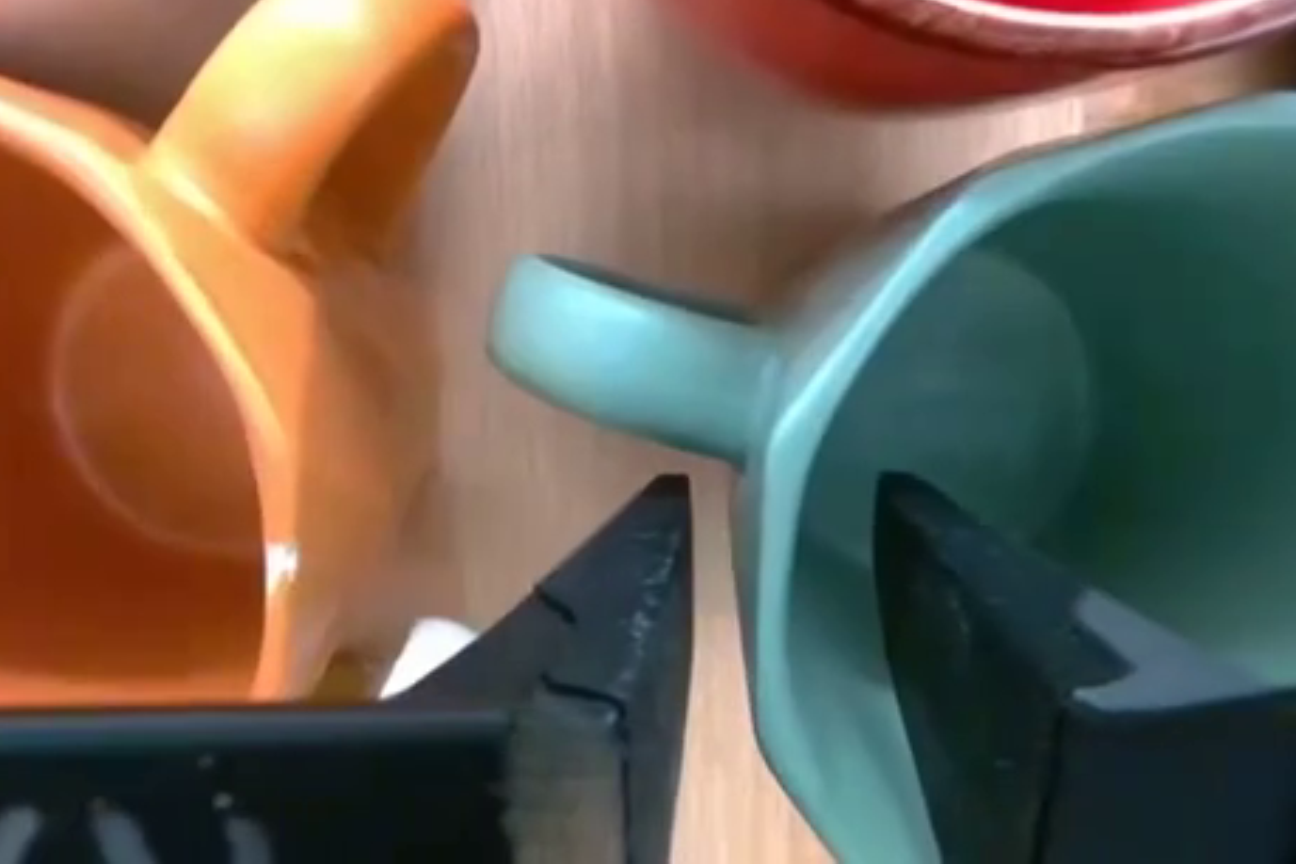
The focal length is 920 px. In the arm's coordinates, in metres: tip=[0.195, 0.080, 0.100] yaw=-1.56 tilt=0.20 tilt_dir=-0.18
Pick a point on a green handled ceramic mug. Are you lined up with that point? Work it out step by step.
Green handled ceramic mug: pixel (1209, 340)
Going straight down, the gripper lands at: (791, 512)
Error right in the picture ≈ 0.065 m
Error up in the picture ≈ 0.017 m
Picture right, in the arm's axes = (cos(yaw), sin(yaw)) = (cos(-1.56), sin(-1.56)) = (0.011, -1.000)
Picture up, in the arm's axes = (-sin(yaw), cos(yaw)) = (1.000, 0.011)
Move = error right × picture right + error up × picture up = 0.065 × (0.011, -1.000) + 0.017 × (1.000, 0.011) = (0.018, -0.065) m
Goal = tip + move = (0.195, 0.080) + (0.018, -0.065) = (0.213, 0.015) m
Length of the move = √(0.018² + (-0.065)²) = 0.067 m
Lined up (within 0.02 m)? 0.067 ≥ 0.02, so no
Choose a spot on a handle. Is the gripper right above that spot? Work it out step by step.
Handle: pixel (645, 360)
Going straight down, the gripper lands at: (791, 512)
Error right in the picture ≈ -0.017 m
Error up in the picture ≈ 0.021 m
Picture right, in the arm's axes = (cos(yaw), sin(yaw)) = (cos(-1.56), sin(-1.56)) = (0.011, -1.000)
Picture up, in the arm's axes = (-sin(yaw), cos(yaw)) = (1.000, 0.011)
Move = error right × picture right + error up × picture up = -0.017 × (0.011, -1.000) + 0.021 × (1.000, 0.011) = (0.021, 0.017) m
Goal = tip + move = (0.195, 0.080) + (0.021, 0.017) = (0.216, 0.097) m
Length of the move = √(0.021² + 0.017²) = 0.027 m
Lined up (within 0.02 m)? 0.027 ≥ 0.02, so no
